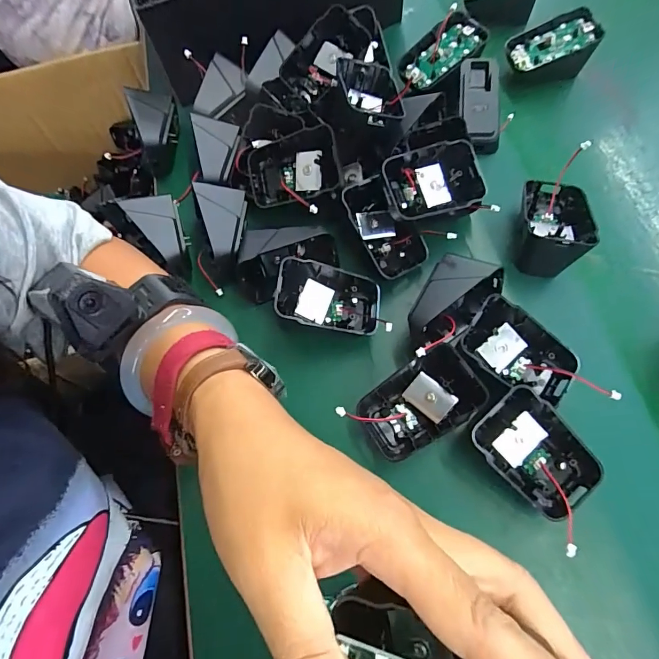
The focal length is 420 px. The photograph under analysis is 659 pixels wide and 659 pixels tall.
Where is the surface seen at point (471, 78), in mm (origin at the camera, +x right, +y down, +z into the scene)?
(113, -200, 332)

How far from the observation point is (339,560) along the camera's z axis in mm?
134

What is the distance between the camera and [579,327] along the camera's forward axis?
0.291 meters

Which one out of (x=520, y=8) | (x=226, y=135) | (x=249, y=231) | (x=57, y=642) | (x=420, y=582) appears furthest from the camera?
(x=520, y=8)

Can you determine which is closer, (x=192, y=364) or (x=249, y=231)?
(x=192, y=364)

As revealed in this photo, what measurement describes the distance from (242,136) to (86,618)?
317 mm

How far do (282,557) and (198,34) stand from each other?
377mm

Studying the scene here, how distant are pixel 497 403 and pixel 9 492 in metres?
0.225

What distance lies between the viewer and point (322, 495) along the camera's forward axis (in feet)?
0.447

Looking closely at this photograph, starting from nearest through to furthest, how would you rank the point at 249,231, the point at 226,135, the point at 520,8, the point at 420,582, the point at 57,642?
the point at 420,582 < the point at 57,642 < the point at 249,231 < the point at 226,135 < the point at 520,8

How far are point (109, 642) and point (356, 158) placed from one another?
33.3 centimetres

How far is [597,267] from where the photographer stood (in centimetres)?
30.5

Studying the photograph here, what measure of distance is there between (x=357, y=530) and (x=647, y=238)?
320 mm

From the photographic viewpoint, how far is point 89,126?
0.620 meters

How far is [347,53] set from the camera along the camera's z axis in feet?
1.087

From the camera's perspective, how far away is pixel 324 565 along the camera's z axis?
137mm

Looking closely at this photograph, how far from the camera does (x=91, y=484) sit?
210mm

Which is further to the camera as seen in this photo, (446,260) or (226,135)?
(226,135)

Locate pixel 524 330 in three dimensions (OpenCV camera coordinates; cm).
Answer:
(12.1, 0.1, 25.9)

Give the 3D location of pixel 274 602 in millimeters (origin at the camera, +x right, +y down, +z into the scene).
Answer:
(-17, 83, 127)

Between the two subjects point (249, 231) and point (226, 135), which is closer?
point (249, 231)

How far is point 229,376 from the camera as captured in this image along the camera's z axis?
186mm

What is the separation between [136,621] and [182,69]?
406mm
